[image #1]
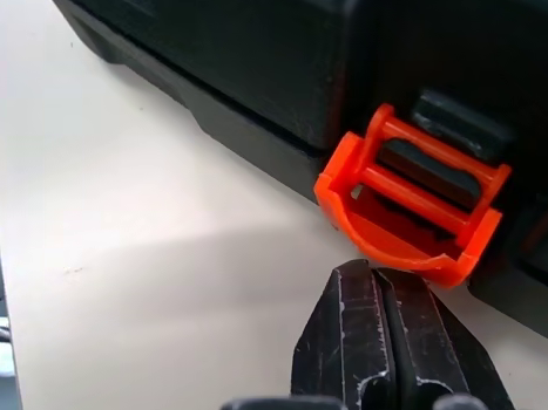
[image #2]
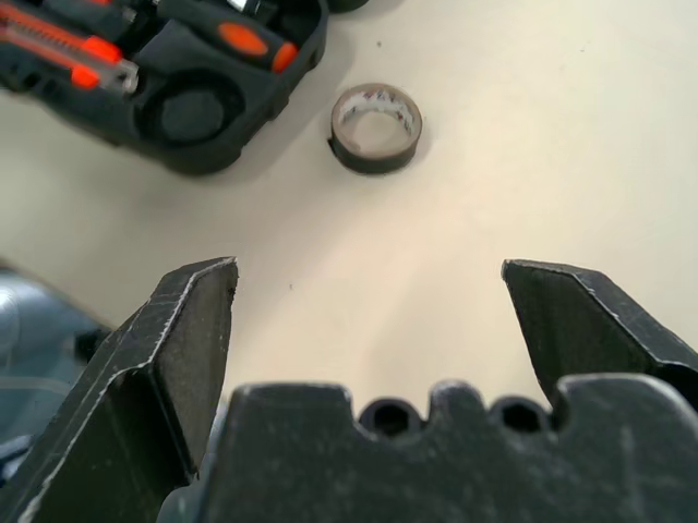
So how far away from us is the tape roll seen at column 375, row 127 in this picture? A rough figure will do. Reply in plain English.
Looking through the camera, the tape roll seen at column 375, row 127 is about 244 mm away.
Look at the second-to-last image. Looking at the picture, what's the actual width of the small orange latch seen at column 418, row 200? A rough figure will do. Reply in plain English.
The small orange latch seen at column 418, row 200 has a width of 28 mm.
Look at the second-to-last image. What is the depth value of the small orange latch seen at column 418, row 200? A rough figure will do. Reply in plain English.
Along the camera's viewing axis, the small orange latch seen at column 418, row 200 is 74 mm out.
